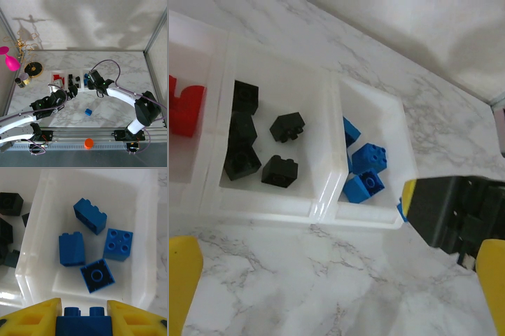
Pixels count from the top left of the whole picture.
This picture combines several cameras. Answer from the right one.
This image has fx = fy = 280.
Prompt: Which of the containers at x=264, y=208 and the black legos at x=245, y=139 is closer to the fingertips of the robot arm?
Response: Should be the containers.

